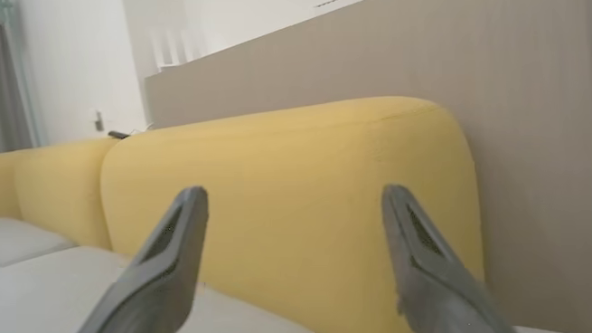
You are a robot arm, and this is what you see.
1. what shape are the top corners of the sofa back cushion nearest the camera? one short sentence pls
Its top corners are rounded.
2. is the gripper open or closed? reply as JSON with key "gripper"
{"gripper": "open"}
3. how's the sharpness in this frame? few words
soft, a bit blurry
4. Need to know if the spot at (279, 213) is further from the camera than the spot at (372, 305). Answer yes or no.
yes
5. Give the depth of the spot at (58, 54) relative to the camera. A rough figure will do. Answer in a sentence.
It's roughly 232 cm from the lens.
6. Nearer to camera: the spot at (232, 26), or the yellow backrest seen at (300, 154)? Tell me briefly.
Closer: the yellow backrest seen at (300, 154)
